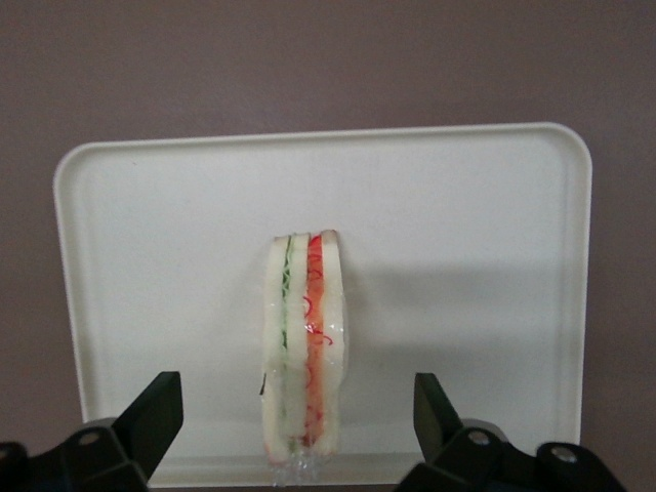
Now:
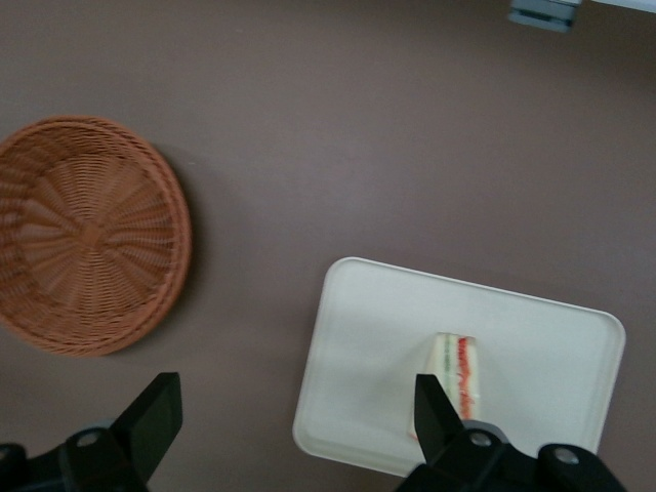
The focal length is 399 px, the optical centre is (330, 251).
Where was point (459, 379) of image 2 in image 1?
[307, 307]
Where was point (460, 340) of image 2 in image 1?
[312, 241]
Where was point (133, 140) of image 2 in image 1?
out of view
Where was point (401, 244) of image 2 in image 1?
[170, 102]
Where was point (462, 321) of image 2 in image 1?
[311, 207]
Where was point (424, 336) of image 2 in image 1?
[255, 251]
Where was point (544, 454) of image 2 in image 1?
on the gripper
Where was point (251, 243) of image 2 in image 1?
out of view
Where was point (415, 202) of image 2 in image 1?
[171, 18]
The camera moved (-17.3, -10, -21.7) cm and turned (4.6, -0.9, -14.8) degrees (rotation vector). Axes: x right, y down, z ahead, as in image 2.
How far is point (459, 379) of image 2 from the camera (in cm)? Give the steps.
In image 1: (307, 307)
Lens distortion: small
With the camera's turn undone = (307, 307) rotated by (-4.6, 0.9, 14.8) degrees = (295, 333)
Disparity in x = 295 - 459 = -164 px
Pixels from centre = 295 - 330 = -35 px
Depth = (focal length * move right - pixels from centre * move ahead) / disparity = (399 * (-17.3) - (-35) * (-21.7)) / (-164) = (-6902.7 - 759.5) / (-164) = -7662.2 / (-164) = 46.7 cm
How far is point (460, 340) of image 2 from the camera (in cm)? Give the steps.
In image 1: (312, 241)
Lens distortion: small
With the camera's turn undone = (312, 241) rotated by (-4.6, 0.9, 14.8) degrees = (317, 269)
Disparity in x = 317 - 460 = -143 px
Pixels from centre = 317 - 330 = -13 px
Depth = (focal length * move right - pixels from centre * move ahead) / disparity = (399 * (-17.3) - (-13) * (-21.7)) / (-143) = (-6902.7 - 282.1) / (-143) = -7184.8 / (-143) = 50.2 cm
